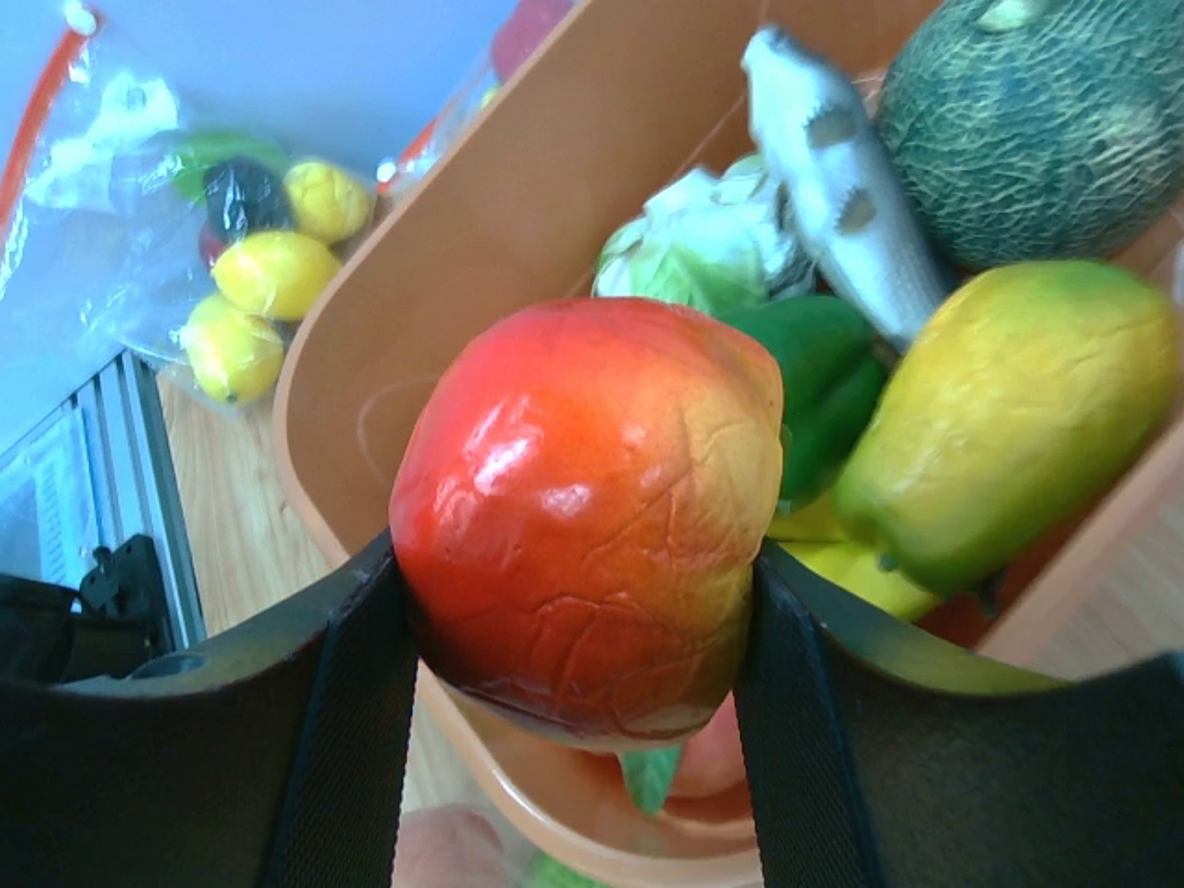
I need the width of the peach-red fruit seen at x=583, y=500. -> 5.8 cm.
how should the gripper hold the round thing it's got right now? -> gently but firmly, around its sides
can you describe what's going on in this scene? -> a dark two-fingered gripper is holding a shiny, wrinkled round item over an orange-brown bin of produce. a clear plastic bag with more pieces sits off to the left, and some wood-look surface shows around the bin.
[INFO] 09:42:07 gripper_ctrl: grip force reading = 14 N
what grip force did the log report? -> the log reported a grip force of 14 N.
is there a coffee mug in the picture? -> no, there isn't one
